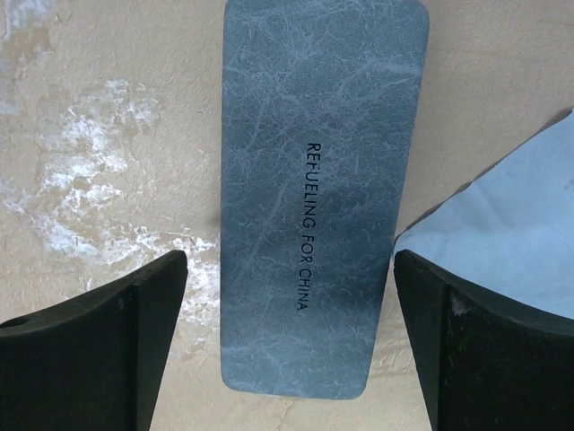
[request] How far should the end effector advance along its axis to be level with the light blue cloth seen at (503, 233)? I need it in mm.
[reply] ~17 mm.
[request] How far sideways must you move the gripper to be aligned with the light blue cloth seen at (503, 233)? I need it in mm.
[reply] Right: 100 mm.
